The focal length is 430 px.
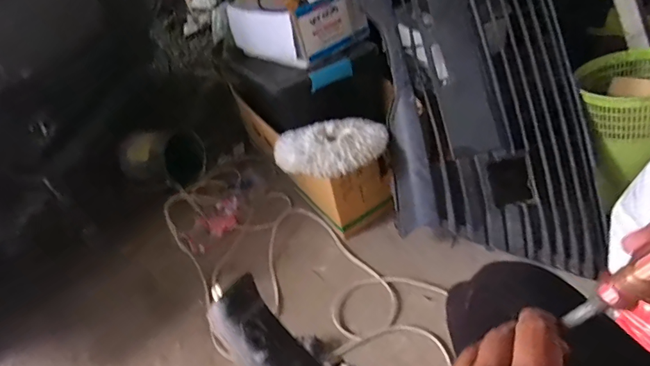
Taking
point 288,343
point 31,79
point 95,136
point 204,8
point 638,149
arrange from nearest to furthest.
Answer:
point 288,343 → point 638,149 → point 31,79 → point 95,136 → point 204,8

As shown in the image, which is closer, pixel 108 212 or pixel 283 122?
pixel 283 122

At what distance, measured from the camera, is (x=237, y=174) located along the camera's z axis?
45.87 inches

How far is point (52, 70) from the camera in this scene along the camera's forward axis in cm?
102.9

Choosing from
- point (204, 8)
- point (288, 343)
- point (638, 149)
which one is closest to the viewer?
point (288, 343)

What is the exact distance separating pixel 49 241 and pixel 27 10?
535 millimetres

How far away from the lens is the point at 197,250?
1.047 meters

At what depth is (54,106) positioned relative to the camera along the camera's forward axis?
41.11 inches

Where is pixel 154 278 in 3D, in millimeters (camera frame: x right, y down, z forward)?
(-432, 242, 1080)

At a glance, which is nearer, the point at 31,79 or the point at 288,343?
the point at 288,343

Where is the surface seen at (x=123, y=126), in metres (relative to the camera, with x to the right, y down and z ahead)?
(-0.542, -0.151, 1.149)

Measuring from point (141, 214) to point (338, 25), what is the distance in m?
0.724

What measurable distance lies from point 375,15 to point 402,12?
0.056 m

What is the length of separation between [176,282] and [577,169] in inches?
36.32

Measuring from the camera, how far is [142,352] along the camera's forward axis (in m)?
0.939

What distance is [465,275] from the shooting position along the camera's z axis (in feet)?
2.875

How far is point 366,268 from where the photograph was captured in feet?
3.095

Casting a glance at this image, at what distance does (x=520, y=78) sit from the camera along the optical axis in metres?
0.795

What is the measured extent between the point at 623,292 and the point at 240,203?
0.982 m

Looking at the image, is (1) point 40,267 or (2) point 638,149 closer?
(2) point 638,149

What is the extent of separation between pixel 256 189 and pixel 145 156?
329 millimetres

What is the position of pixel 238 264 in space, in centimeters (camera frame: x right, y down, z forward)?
(-19.5, 18.2, 96.0)

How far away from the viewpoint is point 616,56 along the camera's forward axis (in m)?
0.878
